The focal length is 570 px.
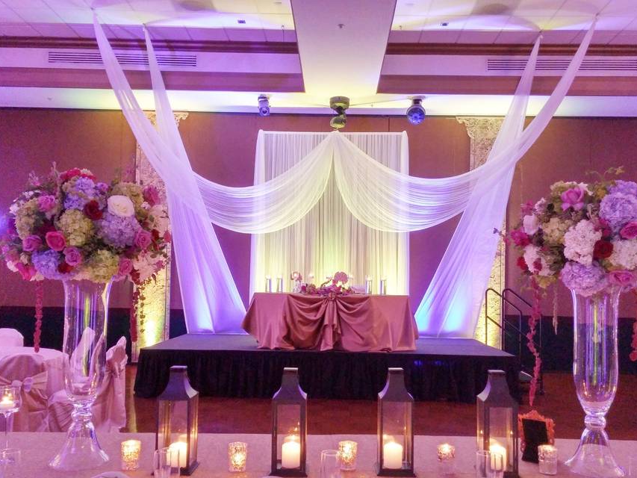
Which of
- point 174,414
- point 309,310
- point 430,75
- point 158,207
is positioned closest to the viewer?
point 174,414

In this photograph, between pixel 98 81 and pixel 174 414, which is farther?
pixel 98 81

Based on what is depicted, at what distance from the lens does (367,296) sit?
19.1ft

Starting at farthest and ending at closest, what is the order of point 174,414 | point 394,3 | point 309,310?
point 309,310
point 394,3
point 174,414

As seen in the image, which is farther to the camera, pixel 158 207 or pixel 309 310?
pixel 309 310

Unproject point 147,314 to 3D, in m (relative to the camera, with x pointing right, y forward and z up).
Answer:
(-2.38, 8.01, -1.04)

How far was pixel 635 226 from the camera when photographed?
1.64 meters

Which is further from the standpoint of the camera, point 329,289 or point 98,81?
point 98,81

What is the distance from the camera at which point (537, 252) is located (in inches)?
72.8

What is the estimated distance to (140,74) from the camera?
6945 millimetres

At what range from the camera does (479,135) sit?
8075 mm

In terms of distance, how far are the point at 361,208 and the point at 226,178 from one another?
7.47 ft

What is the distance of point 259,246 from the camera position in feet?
26.3

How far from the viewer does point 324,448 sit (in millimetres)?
1839

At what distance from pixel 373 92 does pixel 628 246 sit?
5689mm

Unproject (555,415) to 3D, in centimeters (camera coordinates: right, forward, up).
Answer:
(221, 528, -164)

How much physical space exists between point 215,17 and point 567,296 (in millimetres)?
5702

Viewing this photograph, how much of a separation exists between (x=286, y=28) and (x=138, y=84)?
1.94 metres

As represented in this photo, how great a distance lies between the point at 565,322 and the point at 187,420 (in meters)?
7.13

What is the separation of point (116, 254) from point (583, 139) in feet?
25.1

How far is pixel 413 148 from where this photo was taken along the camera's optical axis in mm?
8202

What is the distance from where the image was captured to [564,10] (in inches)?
225

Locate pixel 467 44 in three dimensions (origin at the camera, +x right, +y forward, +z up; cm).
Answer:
(178, 678, 232)
